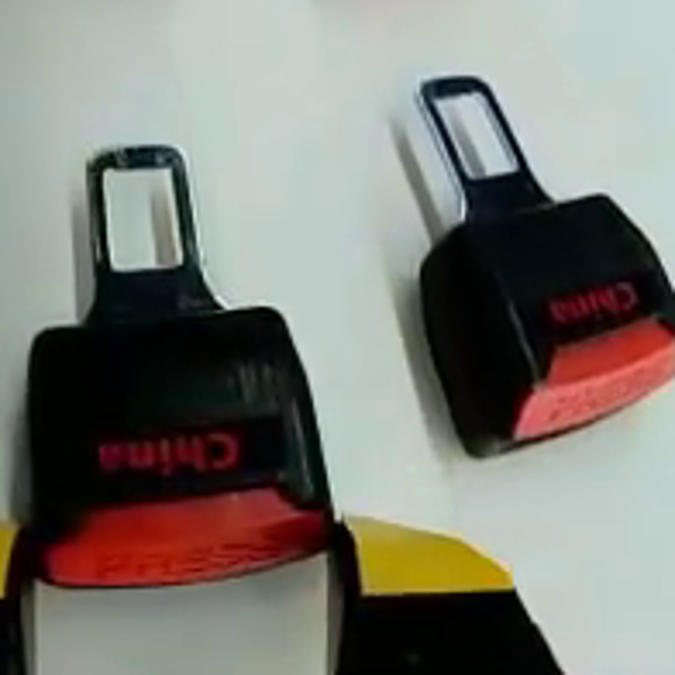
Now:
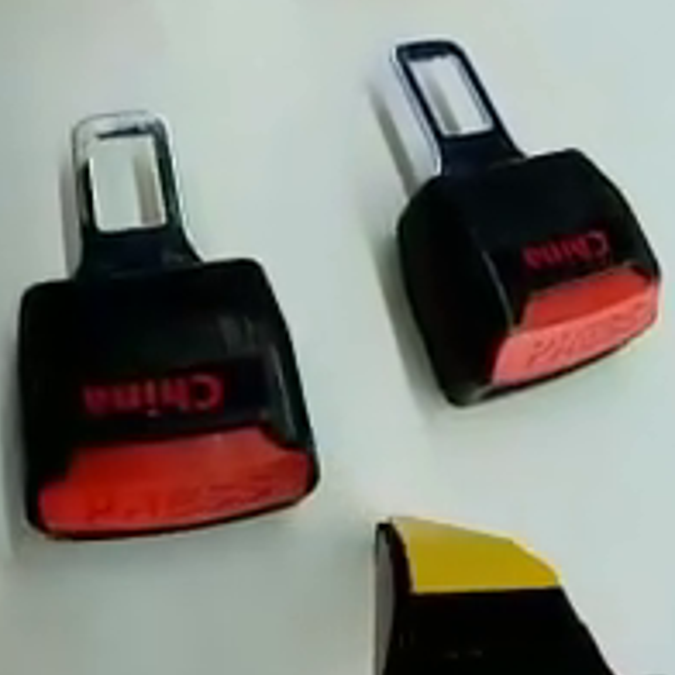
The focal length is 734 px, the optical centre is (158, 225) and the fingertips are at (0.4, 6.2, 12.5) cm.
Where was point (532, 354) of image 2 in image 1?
[557, 409]
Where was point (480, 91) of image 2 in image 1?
[506, 130]
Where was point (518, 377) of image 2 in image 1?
[541, 430]
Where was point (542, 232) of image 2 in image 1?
[569, 283]
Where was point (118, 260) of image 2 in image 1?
[133, 301]
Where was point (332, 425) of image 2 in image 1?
[348, 478]
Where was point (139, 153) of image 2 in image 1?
[156, 189]
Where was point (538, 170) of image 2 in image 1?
[566, 216]
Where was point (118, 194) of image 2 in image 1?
[134, 232]
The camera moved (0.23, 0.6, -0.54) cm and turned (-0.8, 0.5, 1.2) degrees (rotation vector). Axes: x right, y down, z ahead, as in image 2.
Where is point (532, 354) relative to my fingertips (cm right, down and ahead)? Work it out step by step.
Match in image 1: (557, 409)
Lens distortion: too large to triangulate
Depth: about 12.8 cm
Right of the camera: about 7.3 cm
Down from the camera: about 2.5 cm
Offset = (right, down, depth) - fingertips = (7.3, 2.5, 12.8) - (0.4, 6.2, 12.5) = (6.9, -3.7, 0.3) cm
If I closed now, would that point be between the fingertips? no
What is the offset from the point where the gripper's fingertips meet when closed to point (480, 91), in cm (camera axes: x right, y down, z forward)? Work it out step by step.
Match in image 1: (506, 130)
Lens distortion: too large to triangulate
Depth: about 16.9 cm
Right of the camera: about 8.0 cm
Down from the camera: about -3.4 cm
Offset = (right, down, depth) - fingertips = (8.0, -3.4, 16.9) - (0.4, 6.2, 12.5) = (7.6, -9.6, 4.4) cm
If I closed now, would that point be between the fingertips? no
